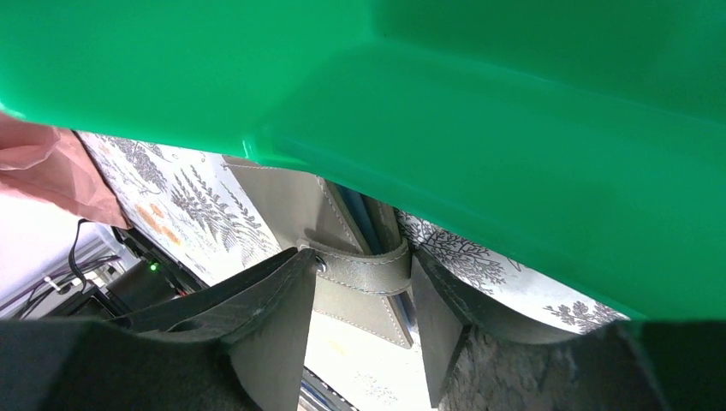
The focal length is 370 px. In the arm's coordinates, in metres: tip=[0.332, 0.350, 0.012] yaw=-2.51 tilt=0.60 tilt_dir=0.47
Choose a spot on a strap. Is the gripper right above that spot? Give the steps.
Strap: pixel (377, 274)
Spot straight below the gripper: (364, 255)
Offset right in the picture: about 0.010 m
Offset up in the picture: about 0.002 m
Picture right, in the arm's axes = (cos(yaw), sin(yaw)) = (cos(-2.51), sin(-2.51)) = (-0.807, -0.590)
Picture up, in the arm's axes = (-sin(yaw), cos(yaw)) = (0.590, -0.807)
Move = offset right * picture right + offset up * picture up = 0.010 * (-0.807, -0.590) + 0.002 * (0.590, -0.807) = (-0.007, -0.008) m
Goal = tip + move = (0.332, 0.350) + (-0.007, -0.008) = (0.325, 0.342) m
Distance to move = sqrt((-0.007)^2 + (-0.008)^2) = 0.011 m
Lined up (within 0.02 m)? 0.011 < 0.02, so yes
